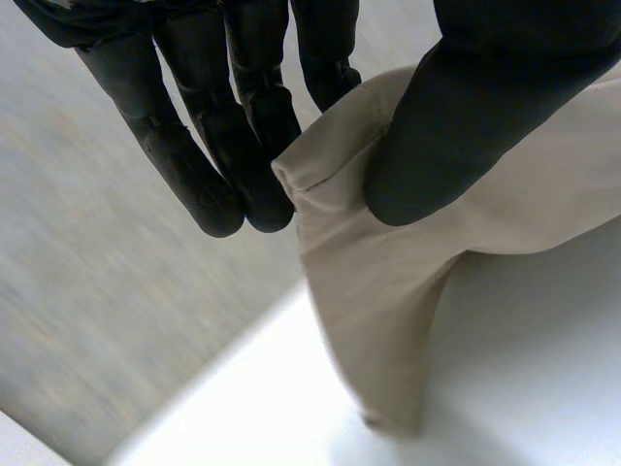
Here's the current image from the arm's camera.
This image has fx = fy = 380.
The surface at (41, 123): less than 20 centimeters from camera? nope
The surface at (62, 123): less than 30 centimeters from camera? nope
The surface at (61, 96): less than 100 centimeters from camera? yep
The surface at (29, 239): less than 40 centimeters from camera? nope
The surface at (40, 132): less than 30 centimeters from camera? nope
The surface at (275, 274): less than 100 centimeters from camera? yep
